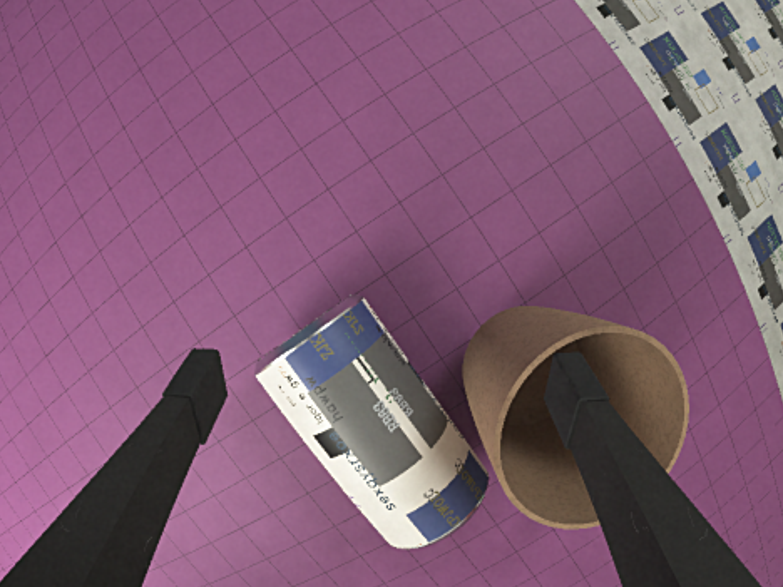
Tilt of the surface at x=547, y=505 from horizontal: 90°
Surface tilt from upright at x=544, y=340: 1°
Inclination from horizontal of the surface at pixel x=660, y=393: 89°
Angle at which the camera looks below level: 86°
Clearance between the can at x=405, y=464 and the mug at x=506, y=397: 0.010 m
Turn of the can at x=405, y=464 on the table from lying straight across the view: 55°
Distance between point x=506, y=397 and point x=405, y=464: 0.070 m
